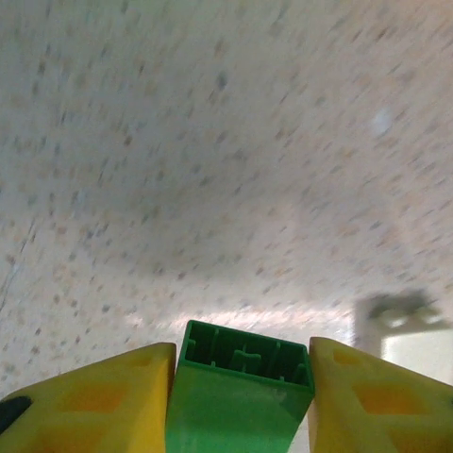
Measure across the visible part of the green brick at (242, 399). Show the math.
True size ≈ 3.0 cm
Edge pixels: (174, 385), (305, 413)
Size in the image = √((305 − 174)² + (413 − 385)²) = 134 px
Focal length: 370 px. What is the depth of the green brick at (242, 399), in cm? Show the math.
Distance = focal length × true size ÷ size in the image = 370 × 3.0 ÷ 134 = 8.3 cm
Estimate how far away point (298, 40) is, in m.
0.134
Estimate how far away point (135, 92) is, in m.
0.134
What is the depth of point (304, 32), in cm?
13.3
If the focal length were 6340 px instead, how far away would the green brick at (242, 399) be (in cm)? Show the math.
Distance = focal length × true size ÷ size in the image = 6340 × 3.0 ÷ 134 = 141.9 cm
